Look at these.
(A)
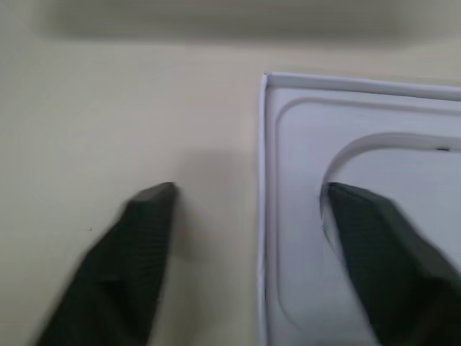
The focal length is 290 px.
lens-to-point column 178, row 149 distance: 0.105 m
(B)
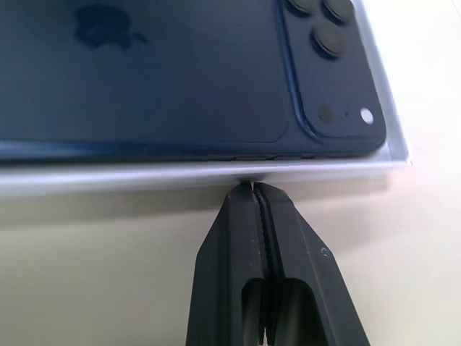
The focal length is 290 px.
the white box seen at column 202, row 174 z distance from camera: 0.084 m
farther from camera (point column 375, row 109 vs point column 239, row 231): point column 375, row 109
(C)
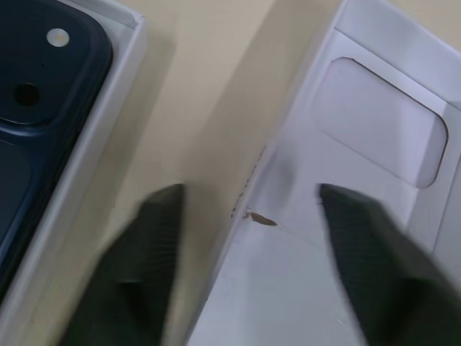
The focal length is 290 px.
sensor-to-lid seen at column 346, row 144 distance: 0.123 m
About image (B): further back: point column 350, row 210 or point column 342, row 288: point column 350, row 210
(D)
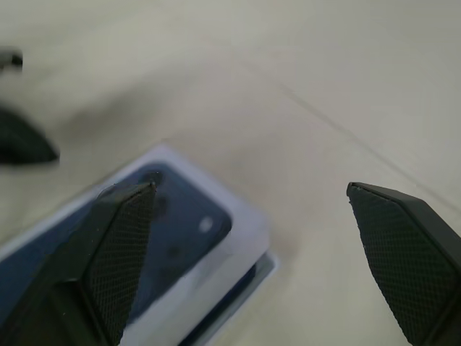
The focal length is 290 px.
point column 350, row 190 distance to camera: 0.098 m
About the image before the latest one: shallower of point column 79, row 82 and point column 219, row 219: point column 79, row 82
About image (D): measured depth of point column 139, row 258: 0.081 m
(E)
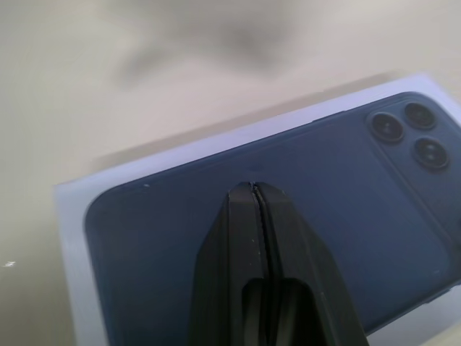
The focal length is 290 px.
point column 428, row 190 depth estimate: 0.113 m
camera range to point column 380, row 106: 0.129 m
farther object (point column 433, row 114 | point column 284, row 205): point column 433, row 114
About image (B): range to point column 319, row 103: 0.104 m
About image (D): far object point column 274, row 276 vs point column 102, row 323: point column 274, row 276
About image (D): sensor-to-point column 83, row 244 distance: 0.062 m
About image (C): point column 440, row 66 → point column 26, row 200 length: 0.169 m
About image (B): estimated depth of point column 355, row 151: 0.108 m
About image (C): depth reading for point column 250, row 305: 0.102 m
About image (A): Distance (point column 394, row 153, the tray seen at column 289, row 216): 0.053 m
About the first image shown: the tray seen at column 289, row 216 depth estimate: 0.097 m
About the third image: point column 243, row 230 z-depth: 0.105 m
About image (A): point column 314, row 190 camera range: 0.102 m
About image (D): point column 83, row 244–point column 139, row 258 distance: 0.021 m
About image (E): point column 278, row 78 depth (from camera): 0.151 m
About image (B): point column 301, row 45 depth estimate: 0.107 m
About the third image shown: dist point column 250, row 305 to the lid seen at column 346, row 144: 0.077 m
